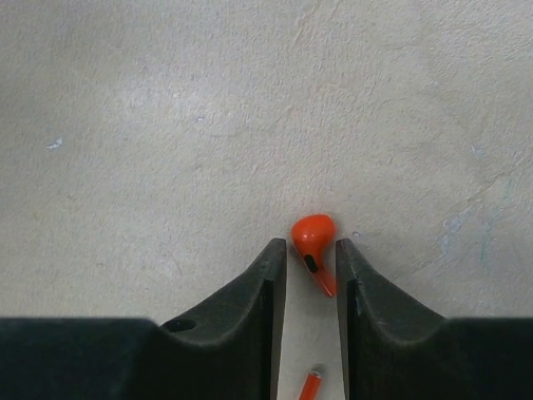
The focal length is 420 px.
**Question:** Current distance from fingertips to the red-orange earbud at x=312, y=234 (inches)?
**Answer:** 0.2

